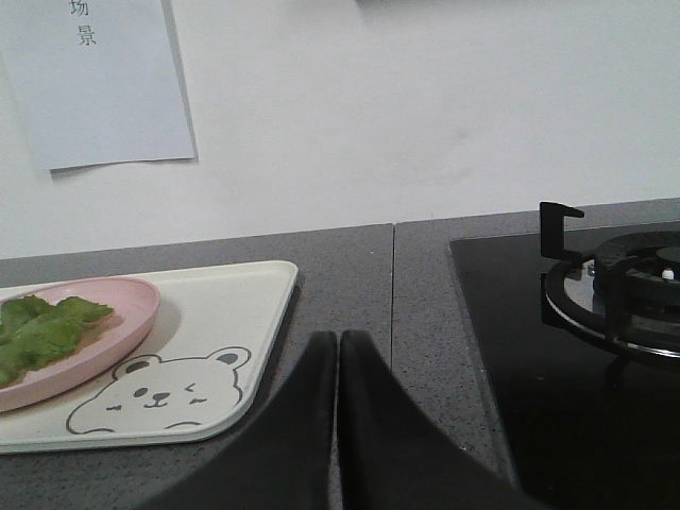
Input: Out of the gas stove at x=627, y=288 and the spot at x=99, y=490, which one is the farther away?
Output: the gas stove at x=627, y=288
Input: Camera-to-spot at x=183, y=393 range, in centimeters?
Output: roughly 36.2 cm
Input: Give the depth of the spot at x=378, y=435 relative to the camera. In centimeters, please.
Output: roughly 7.6 cm
